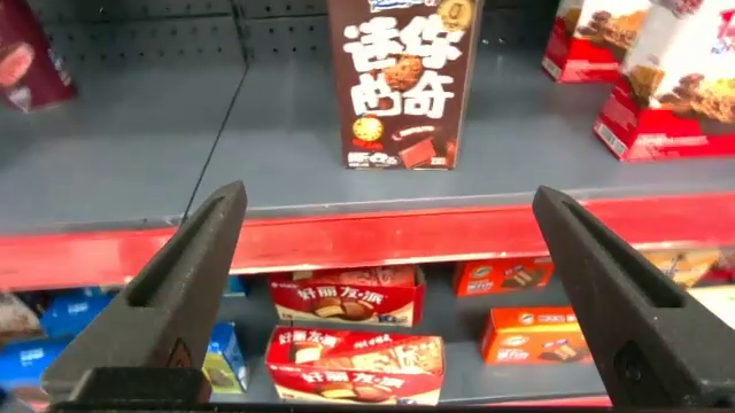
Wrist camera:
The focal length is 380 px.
Query: Is the brown box @ column 401, row 79 out past 15 inches from the camera?
Result: no
Query: At what distance from the camera does the spot at column 54, row 172 appear, in inches? Round it. Leave out the unit.
Result: 13
Query: farther from camera: the spot at column 295, row 302 or the spot at column 129, row 339?
Result: spot at column 295, row 302
Query: Find the distance between the spot at column 682, row 340 and the camera. I need it in inches. Round it. Leave out the unit.
Result: 3
Query: Estimate how far the spot at column 443, row 75 lies from the brown box @ column 401, row 79 in the physical scene. I need it in inches. Round it. Leave out the unit.
Result: 1
Query: Which object has the greater depth, the spot at column 139, row 100 or the spot at column 443, row 75?
Result: spot at column 139, row 100
